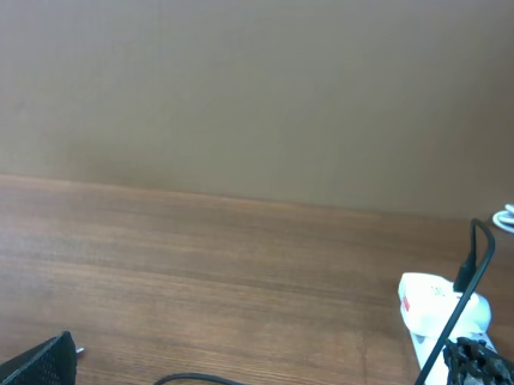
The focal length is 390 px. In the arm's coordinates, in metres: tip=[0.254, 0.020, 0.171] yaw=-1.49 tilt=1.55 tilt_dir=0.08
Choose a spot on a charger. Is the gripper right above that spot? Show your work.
Charger: at (466, 277)
Where the gripper would land: below the picture
Offset right in the picture ~ 0.182 m
Offset up in the picture ~ 0.209 m
Picture right, in the arm's axes = (cos(yaw), sin(yaw)) = (cos(-1.49), sin(-1.49)) = (0.081, -0.997)
Picture up, in the arm's axes = (-sin(yaw), cos(yaw)) = (0.997, 0.081)
Move = offset right * picture right + offset up * picture up = 0.182 * (0.081, -0.997) + 0.209 * (0.997, 0.081) = (0.223, -0.165) m
New position = tip + move = (0.254, 0.020) + (0.223, -0.165) = (0.477, -0.145) m
Length of the move = sqrt(0.223**2 + (-0.165)**2) = 0.277 m
Lined up (within 0.02 m)? 0.277 >= 0.02, so no
